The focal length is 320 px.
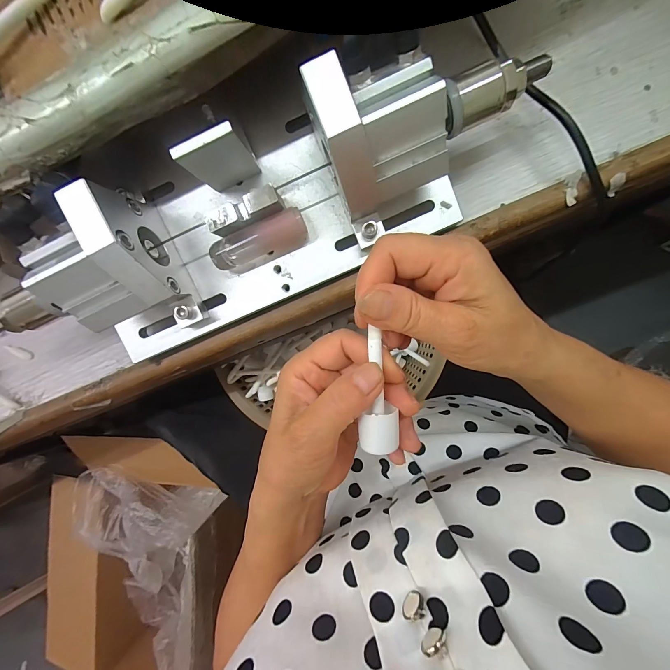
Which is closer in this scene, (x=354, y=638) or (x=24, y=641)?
(x=354, y=638)

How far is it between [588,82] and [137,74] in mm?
300

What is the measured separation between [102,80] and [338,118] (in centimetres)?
11.7

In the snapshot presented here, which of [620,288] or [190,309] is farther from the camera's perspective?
[620,288]

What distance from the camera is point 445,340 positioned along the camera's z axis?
0.144 metres

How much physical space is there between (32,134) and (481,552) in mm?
297

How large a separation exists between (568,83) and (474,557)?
319 millimetres

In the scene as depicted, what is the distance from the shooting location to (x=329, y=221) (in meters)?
0.239

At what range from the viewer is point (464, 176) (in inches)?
9.86

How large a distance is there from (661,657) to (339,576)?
0.397 feet

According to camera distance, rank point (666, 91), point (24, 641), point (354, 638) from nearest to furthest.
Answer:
point (354, 638)
point (666, 91)
point (24, 641)

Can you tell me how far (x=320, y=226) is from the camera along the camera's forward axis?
239 millimetres

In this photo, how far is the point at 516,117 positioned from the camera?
0.804 feet

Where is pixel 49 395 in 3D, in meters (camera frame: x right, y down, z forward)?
(-0.265, 0.056, 0.300)

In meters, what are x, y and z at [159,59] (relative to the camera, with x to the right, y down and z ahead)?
(-0.086, -0.135, 0.158)

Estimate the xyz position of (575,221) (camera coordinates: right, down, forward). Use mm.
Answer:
(625, -295, 841)

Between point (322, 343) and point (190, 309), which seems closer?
point (322, 343)

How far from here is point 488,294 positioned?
14.2 centimetres

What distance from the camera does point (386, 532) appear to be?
16.7 centimetres

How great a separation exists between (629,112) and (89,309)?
0.401 meters

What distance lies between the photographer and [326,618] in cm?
15.2

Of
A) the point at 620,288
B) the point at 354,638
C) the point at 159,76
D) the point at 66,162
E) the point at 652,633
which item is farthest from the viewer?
the point at 620,288

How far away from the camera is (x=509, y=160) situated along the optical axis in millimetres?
247
